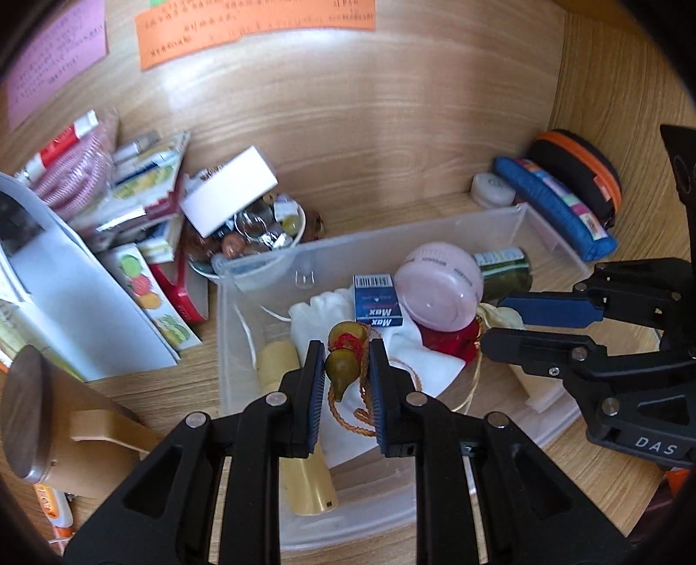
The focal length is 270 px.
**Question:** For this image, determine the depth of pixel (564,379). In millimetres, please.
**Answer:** I'd estimate 76 mm.

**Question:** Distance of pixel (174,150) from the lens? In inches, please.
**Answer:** 5.5 in, roughly.

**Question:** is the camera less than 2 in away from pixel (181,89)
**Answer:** no

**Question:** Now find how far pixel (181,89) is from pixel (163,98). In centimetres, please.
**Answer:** Roughly 1.8 cm.

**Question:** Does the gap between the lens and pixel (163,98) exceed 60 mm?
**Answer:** yes

